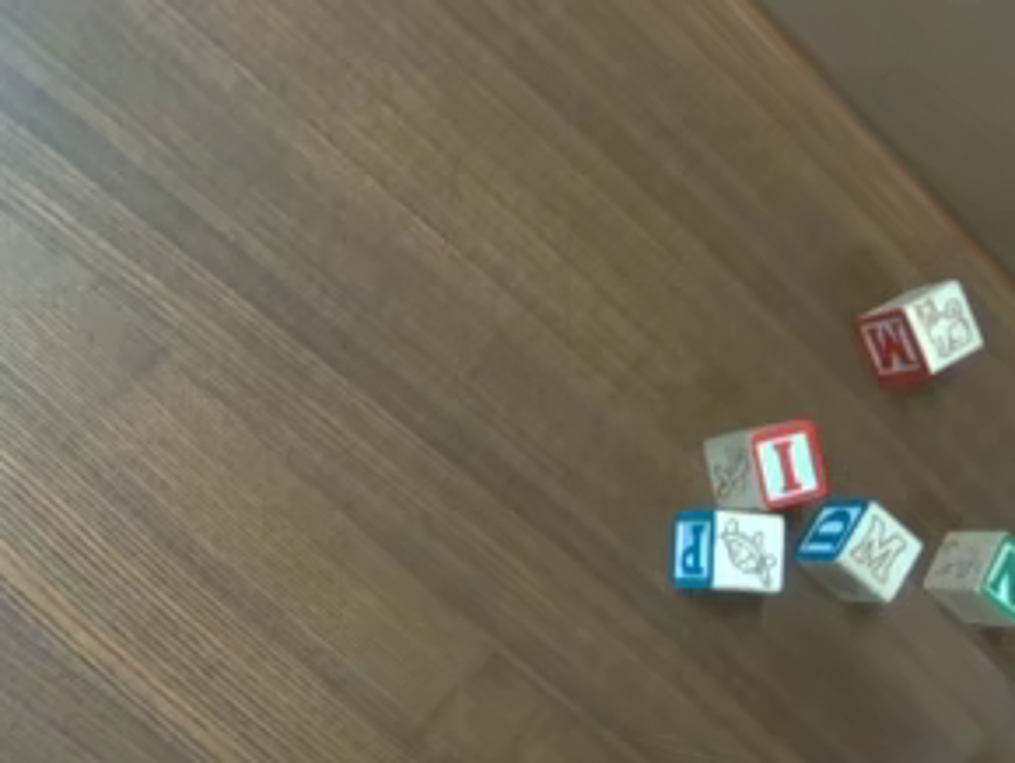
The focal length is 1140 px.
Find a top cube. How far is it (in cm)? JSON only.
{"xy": [918, 330], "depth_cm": 45.9}
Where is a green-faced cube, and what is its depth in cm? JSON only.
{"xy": [988, 579], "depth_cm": 46.0}
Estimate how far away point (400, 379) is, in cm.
43.1
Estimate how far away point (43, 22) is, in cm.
40.6
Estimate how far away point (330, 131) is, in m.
0.432
